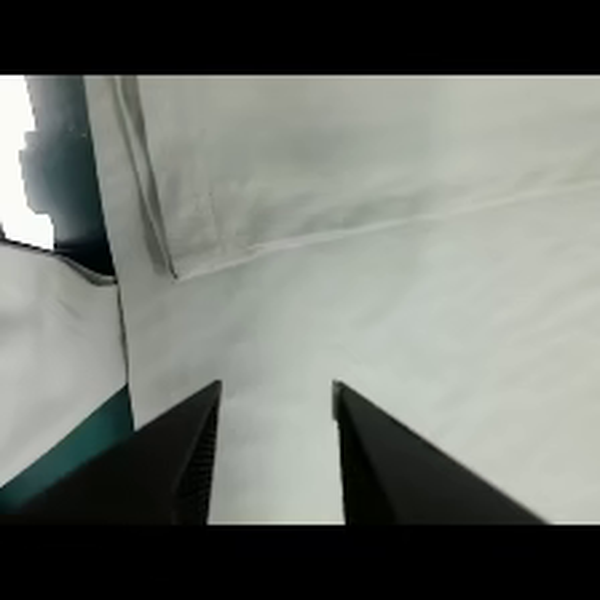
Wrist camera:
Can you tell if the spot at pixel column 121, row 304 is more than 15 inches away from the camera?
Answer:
no
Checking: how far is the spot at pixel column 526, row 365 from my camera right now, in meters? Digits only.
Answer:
0.298
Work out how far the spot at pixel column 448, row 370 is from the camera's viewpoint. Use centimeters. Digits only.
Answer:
28.9
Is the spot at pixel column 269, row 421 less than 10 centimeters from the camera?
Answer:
no
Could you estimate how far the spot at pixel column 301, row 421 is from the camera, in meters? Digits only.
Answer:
0.280
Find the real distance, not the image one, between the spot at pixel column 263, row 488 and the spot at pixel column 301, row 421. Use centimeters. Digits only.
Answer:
3.6
